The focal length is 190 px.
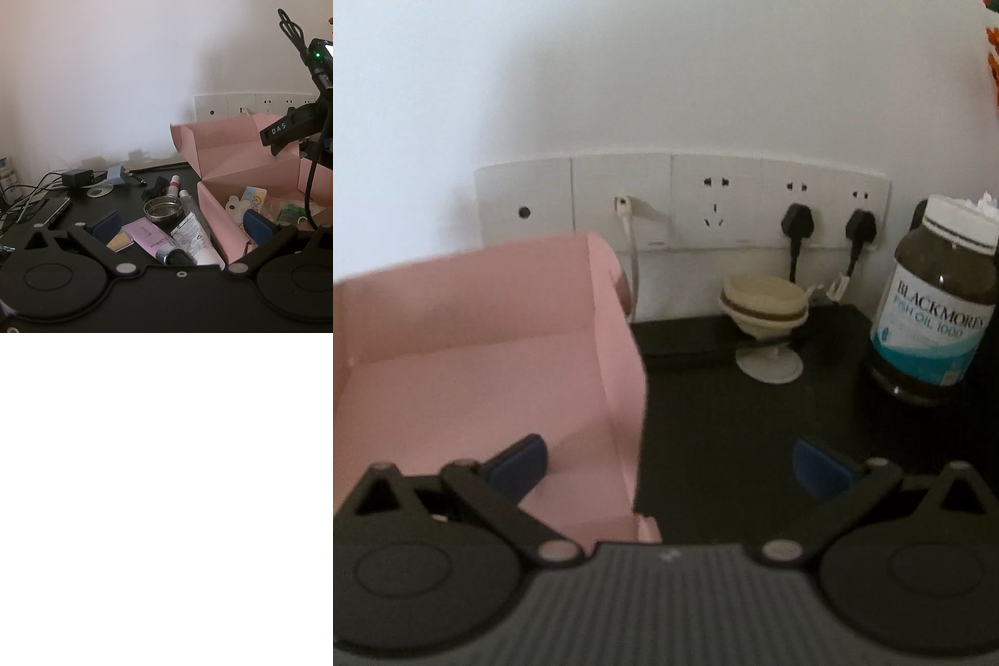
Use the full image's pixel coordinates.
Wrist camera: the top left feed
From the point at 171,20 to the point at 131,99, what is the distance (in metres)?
0.23

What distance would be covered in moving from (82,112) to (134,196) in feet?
0.85

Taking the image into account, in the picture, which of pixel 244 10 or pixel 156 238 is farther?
pixel 244 10

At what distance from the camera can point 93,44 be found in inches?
14.99

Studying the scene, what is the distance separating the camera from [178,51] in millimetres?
408

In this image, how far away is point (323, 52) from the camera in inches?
4.31

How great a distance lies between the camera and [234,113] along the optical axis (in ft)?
1.51

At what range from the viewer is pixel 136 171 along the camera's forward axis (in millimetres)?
441

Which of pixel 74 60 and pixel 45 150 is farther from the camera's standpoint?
pixel 45 150

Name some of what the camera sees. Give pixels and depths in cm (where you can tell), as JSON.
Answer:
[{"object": "small metal strainer", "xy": [163, 208], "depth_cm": 27.1}, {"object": "white tube", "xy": [197, 240], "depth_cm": 17.8}, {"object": "pink box", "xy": [245, 163]}, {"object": "lilac tube", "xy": [153, 238], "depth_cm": 20.3}, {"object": "green packet", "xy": [289, 213]}, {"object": "wall sockets", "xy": [245, 105], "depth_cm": 45.6}]

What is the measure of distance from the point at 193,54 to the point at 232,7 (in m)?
0.20

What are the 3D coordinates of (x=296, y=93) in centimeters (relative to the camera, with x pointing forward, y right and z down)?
(45.8, 39.5, -23.0)

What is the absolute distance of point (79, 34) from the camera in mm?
366

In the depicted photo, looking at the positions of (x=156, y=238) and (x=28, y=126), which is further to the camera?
(x=28, y=126)

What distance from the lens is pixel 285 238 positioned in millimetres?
71

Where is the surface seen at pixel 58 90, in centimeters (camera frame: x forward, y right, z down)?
(40.6, -27.9, -19.2)

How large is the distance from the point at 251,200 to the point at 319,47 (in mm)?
198

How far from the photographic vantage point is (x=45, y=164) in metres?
0.46
